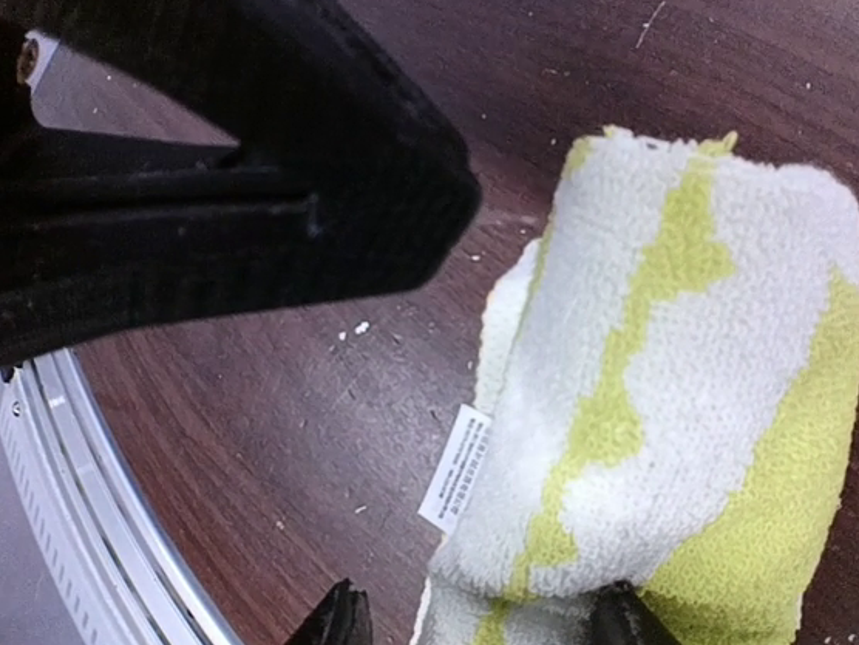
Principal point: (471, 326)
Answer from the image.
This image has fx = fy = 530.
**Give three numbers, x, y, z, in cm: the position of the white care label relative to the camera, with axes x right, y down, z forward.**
(-0.6, 4.3, 13.0)

